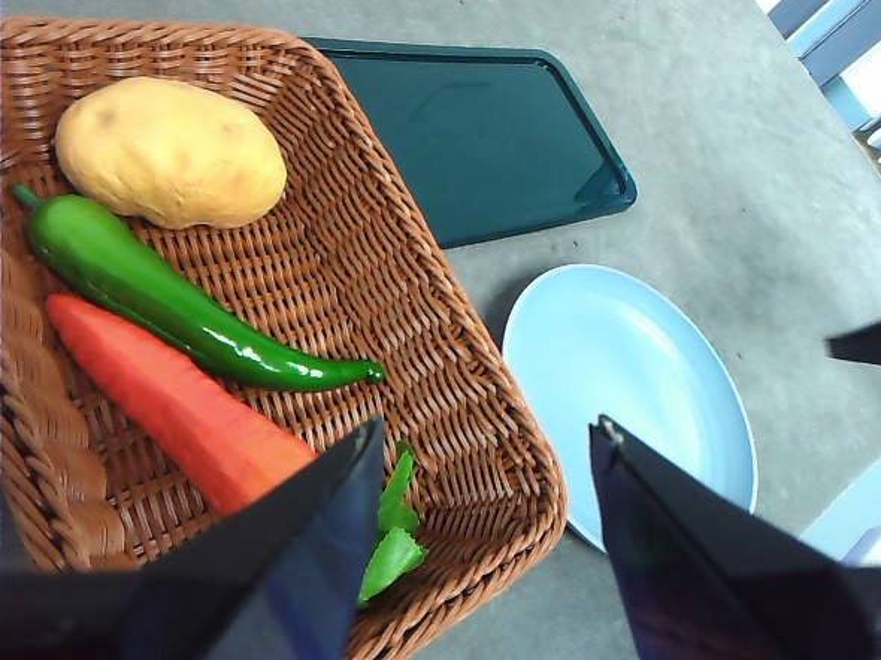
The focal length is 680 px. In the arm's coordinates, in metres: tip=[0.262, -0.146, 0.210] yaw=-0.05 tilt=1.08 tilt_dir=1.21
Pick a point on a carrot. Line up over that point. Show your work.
Carrot: pixel (172, 397)
Going straight down, the gripper lands at: (247, 629)
Error right in the image ≈ -0.053 m
Error up in the image ≈ 0.070 m
Image right, in the arm's axes = (cos(yaw), sin(yaw)) = (cos(-0.05), sin(-0.05)) = (0.999, -0.050)
Image up, in the arm's axes = (-sin(yaw), cos(yaw)) = (0.050, 0.999)
Move = error right · image right + error up · image up = -0.053 · (0.999, -0.050) + 0.070 · (0.050, 0.999) = (-0.049, 0.073) m
Goal = tip + move = (0.262, -0.146) + (-0.049, 0.073) = (0.213, -0.073) m
Length of the move = √((-0.049)² + 0.073²) = 0.088 m
Lined up before moving (within 0.02 m)? 0.088 ≥ 0.02, so no
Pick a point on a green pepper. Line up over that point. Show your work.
Green pepper: pixel (172, 303)
Going straight down, the gripper lands at: (247, 629)
Error right in the image ≈ -0.064 m
Error up in the image ≈ 0.111 m
Image right, in the arm's axes = (cos(yaw), sin(yaw)) = (cos(-0.05), sin(-0.05)) = (0.999, -0.050)
Image up, in the arm's axes = (-sin(yaw), cos(yaw)) = (0.050, 0.999)
Move = error right · image right + error up · image up = -0.064 · (0.999, -0.050) + 0.111 · (0.050, 0.999) = (-0.058, 0.114) m
Goal = tip + move = (0.262, -0.146) + (-0.058, 0.114) = (0.204, -0.032) m
Length of the move = √((-0.058)² + 0.114²) = 0.128 m
Lined up before moving (within 0.02 m)? 0.128 ≥ 0.02, so no
